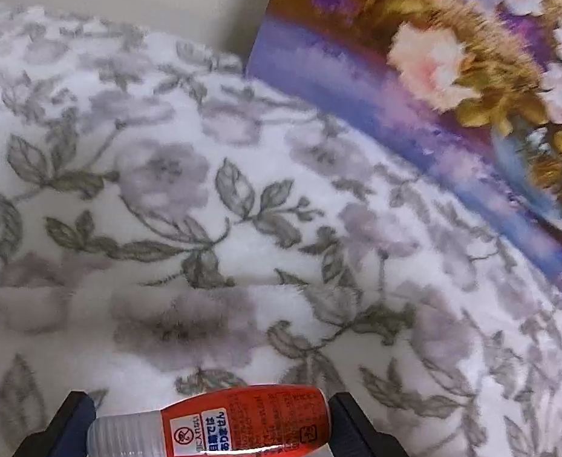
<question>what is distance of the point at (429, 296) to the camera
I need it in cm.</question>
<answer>25.0 cm</answer>
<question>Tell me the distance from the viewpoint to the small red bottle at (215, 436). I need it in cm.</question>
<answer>8.8 cm</answer>
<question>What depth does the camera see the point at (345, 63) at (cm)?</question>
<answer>31.0 cm</answer>
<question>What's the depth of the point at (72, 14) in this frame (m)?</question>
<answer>0.351 m</answer>
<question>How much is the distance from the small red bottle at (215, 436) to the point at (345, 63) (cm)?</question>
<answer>31.3 cm</answer>
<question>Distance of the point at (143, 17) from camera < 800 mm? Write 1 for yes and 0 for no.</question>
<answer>1</answer>
